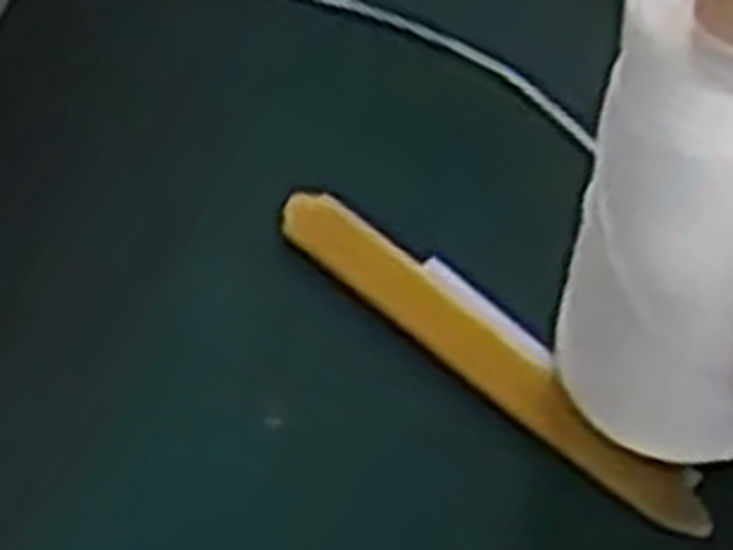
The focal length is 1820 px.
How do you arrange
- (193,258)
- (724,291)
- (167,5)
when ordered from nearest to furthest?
(724,291), (193,258), (167,5)

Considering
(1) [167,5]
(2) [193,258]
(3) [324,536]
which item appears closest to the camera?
(3) [324,536]

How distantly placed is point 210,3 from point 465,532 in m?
0.223

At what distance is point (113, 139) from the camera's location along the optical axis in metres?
0.602

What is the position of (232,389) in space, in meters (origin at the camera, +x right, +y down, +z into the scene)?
(-0.040, 0.034, 0.548)

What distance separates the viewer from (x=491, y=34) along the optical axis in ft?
2.054

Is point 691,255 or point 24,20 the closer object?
point 691,255

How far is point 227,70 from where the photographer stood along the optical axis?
0.626 meters

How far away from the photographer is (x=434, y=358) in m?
0.557

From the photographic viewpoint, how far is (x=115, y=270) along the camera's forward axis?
0.581m

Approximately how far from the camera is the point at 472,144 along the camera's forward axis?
1.969 feet

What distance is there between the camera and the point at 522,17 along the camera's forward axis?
2.054 feet

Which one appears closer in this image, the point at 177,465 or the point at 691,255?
the point at 691,255

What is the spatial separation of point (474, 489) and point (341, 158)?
0.418 ft

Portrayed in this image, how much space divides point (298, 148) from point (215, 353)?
0.266ft

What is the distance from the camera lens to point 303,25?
2.094ft

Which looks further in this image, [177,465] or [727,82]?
[177,465]

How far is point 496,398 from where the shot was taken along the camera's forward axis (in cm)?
54.4

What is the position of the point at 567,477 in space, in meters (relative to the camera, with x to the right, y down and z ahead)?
(0.059, 0.059, 0.530)

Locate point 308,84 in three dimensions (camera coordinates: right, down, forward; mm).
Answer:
(-19, -64, 622)

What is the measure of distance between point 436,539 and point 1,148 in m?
0.195

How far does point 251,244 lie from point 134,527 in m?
0.101

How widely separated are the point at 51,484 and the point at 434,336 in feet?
0.401
